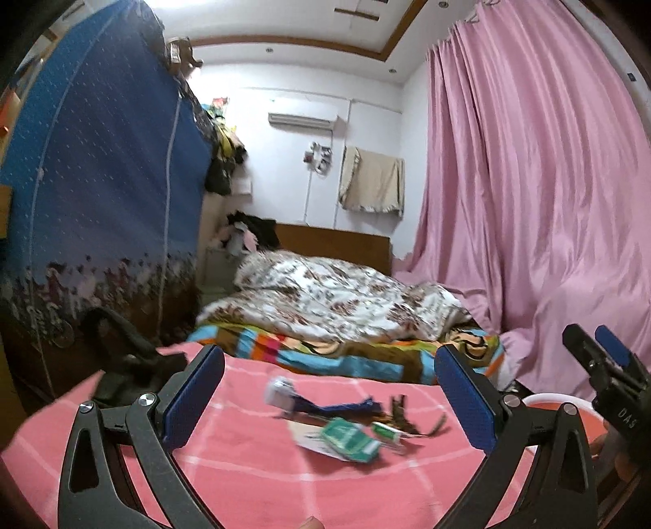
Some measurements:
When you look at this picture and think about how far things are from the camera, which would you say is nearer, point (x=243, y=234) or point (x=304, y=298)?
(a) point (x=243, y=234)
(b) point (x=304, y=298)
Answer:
(b)
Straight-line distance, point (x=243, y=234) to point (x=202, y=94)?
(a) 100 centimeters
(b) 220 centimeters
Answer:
(b)
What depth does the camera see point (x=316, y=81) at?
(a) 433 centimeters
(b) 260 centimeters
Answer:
(b)
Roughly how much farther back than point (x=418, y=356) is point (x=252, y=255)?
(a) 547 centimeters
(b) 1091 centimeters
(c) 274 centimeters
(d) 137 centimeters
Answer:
(d)
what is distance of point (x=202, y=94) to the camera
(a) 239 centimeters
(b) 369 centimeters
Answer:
(a)
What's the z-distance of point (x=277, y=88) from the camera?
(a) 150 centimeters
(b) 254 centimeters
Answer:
(b)
